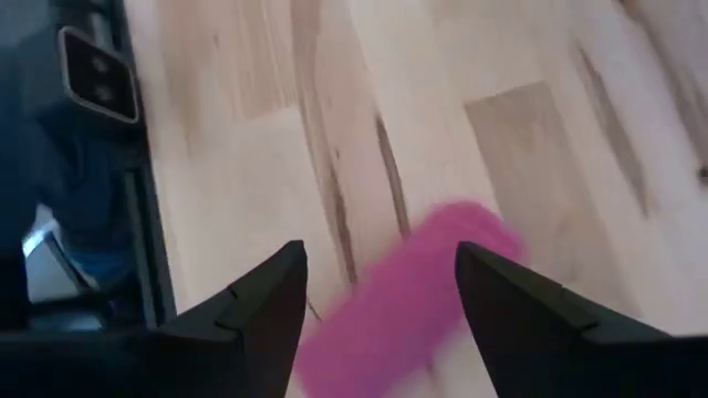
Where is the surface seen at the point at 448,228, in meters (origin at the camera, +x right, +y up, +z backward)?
(0.048, -0.015, -0.182)

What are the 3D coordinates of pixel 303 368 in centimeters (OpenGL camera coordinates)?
(-2.5, -8.5, -18.1)

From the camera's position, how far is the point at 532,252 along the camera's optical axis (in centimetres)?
17.8

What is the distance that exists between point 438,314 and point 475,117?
10.4 cm

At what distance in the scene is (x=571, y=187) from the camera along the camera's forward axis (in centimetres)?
18.0

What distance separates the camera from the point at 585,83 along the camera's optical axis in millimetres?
186

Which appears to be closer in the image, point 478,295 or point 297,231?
point 478,295

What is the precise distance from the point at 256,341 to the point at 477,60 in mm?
188

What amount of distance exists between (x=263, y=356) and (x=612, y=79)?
0.211 m

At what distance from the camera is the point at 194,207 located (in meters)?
0.210

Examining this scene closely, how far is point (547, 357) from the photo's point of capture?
6.5cm

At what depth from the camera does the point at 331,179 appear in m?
0.200

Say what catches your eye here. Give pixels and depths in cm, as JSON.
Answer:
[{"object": "rail", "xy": [145, 222], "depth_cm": 21.7}, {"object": "bandage", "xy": [409, 299], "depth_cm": 17.7}]

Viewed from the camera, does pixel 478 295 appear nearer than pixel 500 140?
Yes

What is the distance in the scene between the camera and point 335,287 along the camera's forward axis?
0.190m

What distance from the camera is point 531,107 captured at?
18.9 cm

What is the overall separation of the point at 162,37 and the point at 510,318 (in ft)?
0.836

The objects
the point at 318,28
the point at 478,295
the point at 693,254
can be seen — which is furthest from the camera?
the point at 318,28
